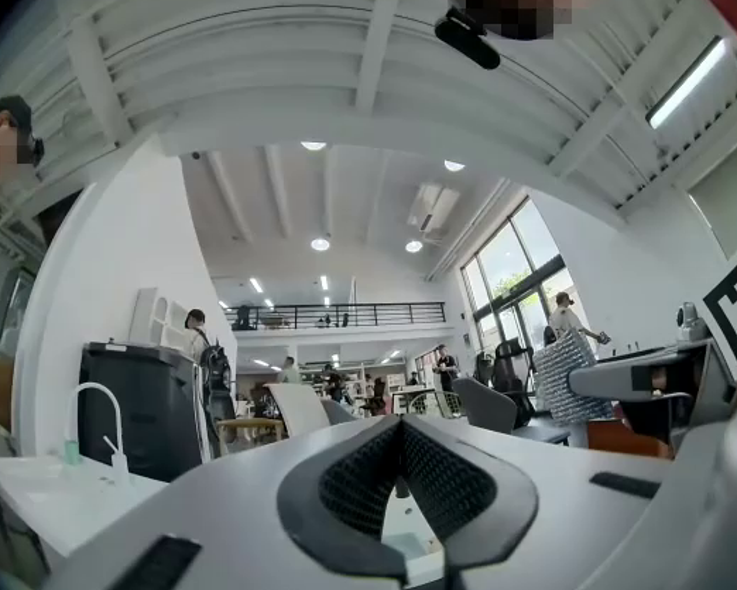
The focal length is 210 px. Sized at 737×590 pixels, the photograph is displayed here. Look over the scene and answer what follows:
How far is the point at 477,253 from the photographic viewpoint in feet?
17.65

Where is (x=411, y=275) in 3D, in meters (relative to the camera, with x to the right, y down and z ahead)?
(1.347, -0.612, 6.665)

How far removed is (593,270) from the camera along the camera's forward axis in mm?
2277

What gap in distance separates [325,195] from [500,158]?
14.699ft

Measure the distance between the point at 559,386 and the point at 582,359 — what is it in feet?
0.12

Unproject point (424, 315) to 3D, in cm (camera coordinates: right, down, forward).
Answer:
(168.3, 61.8, 632.0)

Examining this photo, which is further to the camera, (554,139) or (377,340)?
(377,340)

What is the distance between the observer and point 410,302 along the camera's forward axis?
6.36 m

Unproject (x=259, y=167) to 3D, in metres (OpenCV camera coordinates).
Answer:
(-2.578, -2.963, 4.440)

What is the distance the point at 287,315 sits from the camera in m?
5.86

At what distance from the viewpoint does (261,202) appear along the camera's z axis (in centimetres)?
523.7

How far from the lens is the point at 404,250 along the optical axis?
21.823 feet

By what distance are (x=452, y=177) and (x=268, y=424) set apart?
5531 millimetres

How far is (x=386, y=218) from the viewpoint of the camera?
577.2 centimetres

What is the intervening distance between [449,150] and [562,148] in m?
1.20

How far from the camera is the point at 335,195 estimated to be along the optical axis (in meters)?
5.19

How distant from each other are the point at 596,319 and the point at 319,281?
639.5 cm

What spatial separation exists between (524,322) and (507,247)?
180.5 centimetres

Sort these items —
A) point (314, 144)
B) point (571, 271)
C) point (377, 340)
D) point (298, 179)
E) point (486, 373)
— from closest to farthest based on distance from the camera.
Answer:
point (571, 271) → point (314, 144) → point (486, 373) → point (298, 179) → point (377, 340)

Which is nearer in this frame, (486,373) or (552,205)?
(552,205)

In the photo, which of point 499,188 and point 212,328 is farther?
point 499,188

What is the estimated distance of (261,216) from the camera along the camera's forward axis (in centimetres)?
560.4

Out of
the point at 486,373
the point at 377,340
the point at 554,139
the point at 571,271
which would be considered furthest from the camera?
the point at 377,340
